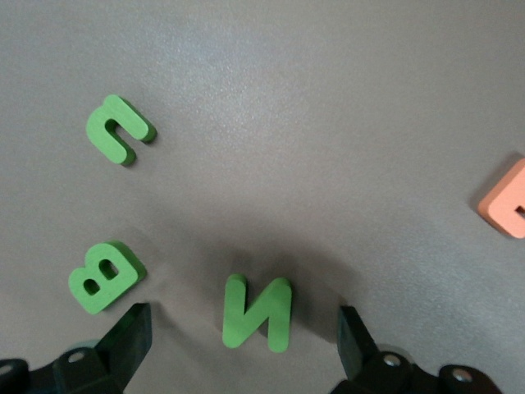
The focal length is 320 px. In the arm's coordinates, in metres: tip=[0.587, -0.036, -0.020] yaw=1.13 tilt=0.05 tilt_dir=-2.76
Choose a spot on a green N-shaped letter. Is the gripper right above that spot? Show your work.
Green N-shaped letter: pixel (272, 305)
Spot straight below the gripper: (245, 320)
Offset right in the image ≈ 0.014 m
Offset up in the image ≈ 0.017 m
Image right, in the arm's axes = (cos(yaw), sin(yaw)) = (cos(1.13), sin(1.13)) = (0.427, 0.904)
Image up, in the arm's axes = (-sin(yaw), cos(yaw)) = (-0.904, 0.427)
Move = offset right × image right + offset up × image up = 0.014 × (0.427, 0.904) + 0.017 × (-0.904, 0.427) = (-0.009, 0.020) m
Target = tip + move = (0.587, -0.036) + (-0.009, 0.020) = (0.578, -0.016) m
Distance to move = √((-0.009)² + 0.020²) = 0.022 m
Lined up (within 0.02 m)? 0.022 ≥ 0.02, so no
